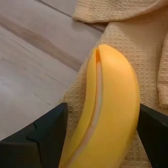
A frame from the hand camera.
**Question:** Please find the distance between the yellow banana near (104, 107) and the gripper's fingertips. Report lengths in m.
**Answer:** 0.024 m.

